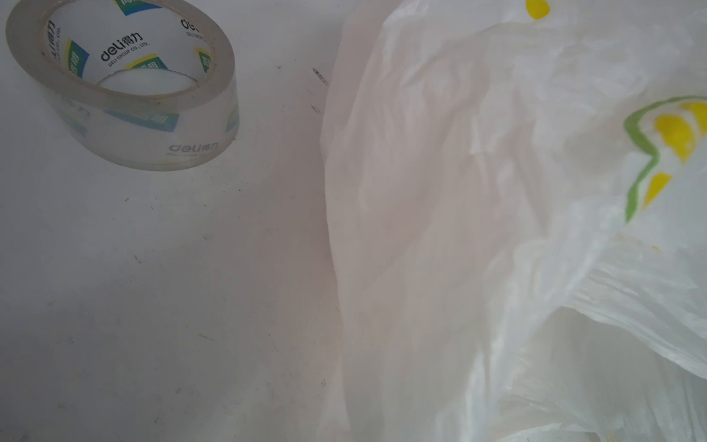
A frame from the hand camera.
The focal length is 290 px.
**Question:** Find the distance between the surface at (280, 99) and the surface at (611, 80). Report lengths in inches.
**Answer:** It comes to 10 in.

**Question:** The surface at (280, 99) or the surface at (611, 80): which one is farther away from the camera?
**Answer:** That would be the surface at (280, 99).

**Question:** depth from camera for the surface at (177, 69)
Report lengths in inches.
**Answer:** Its depth is about 10 in.

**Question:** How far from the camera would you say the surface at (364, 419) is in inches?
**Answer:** The camera is 3 in from the surface at (364, 419).

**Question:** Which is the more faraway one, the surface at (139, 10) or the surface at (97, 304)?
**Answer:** The surface at (139, 10), I'd say.

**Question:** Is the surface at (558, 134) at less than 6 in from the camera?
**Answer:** yes

